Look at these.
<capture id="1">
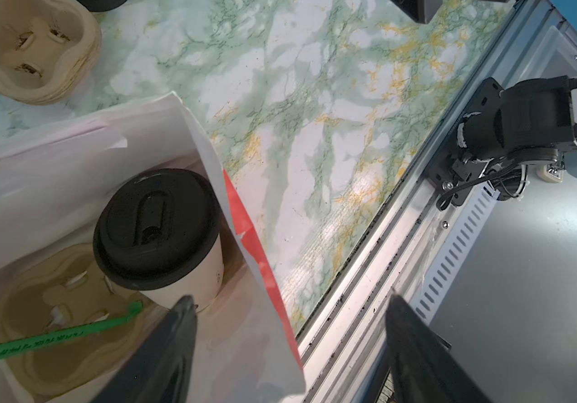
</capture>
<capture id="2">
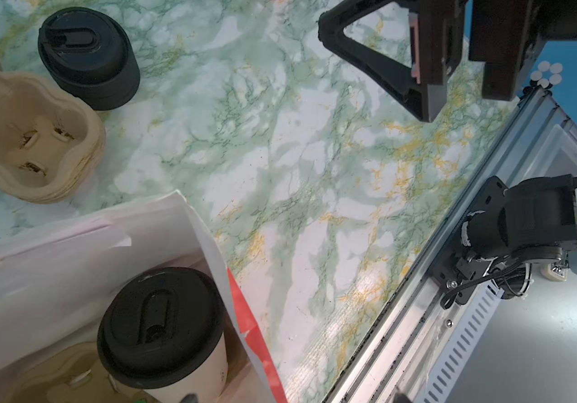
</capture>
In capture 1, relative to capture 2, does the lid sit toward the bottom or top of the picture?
top
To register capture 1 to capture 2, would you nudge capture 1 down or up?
down
